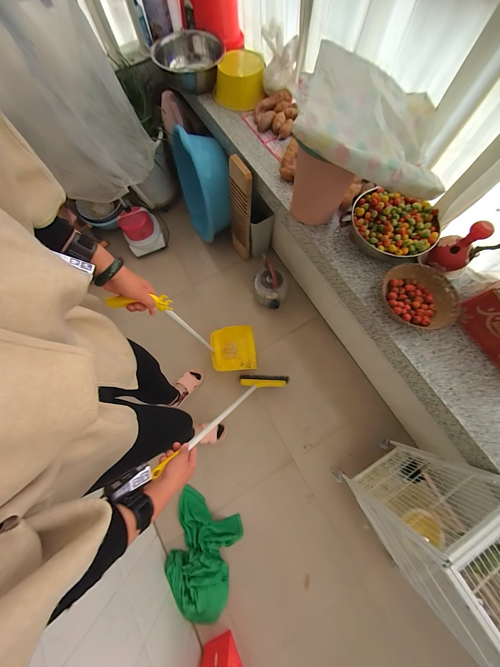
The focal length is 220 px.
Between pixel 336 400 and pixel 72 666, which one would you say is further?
pixel 336 400

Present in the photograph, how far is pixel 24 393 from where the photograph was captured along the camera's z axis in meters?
0.17

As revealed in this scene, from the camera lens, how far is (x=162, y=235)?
4.869ft

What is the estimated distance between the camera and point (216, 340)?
1.22 m

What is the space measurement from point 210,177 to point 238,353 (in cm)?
95.3

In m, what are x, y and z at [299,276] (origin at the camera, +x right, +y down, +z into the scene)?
(0.317, -0.364, 1.383)

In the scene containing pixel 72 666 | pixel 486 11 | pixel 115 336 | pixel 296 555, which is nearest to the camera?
pixel 115 336

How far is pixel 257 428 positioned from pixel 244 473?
0.23 m

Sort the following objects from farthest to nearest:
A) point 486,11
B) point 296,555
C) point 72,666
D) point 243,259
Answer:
point 243,259 > point 296,555 > point 72,666 > point 486,11

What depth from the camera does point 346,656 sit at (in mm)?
890

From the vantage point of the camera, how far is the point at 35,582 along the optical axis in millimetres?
151

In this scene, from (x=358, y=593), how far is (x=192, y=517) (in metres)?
0.82

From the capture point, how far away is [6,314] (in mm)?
175

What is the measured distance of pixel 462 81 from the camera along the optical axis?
60.3 cm

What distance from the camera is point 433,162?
29.33 inches

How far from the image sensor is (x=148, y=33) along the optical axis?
1.09 metres

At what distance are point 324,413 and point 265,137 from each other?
143.5 cm

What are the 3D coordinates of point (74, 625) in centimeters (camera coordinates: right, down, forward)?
(-48.9, 81.5, 60.8)

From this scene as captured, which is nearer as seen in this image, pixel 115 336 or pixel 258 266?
pixel 115 336

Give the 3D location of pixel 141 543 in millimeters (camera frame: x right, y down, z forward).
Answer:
(-475, 918, 954)

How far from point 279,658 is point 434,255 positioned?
1740 millimetres

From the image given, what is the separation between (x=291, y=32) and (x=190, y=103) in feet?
1.79

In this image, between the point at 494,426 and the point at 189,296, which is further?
the point at 189,296
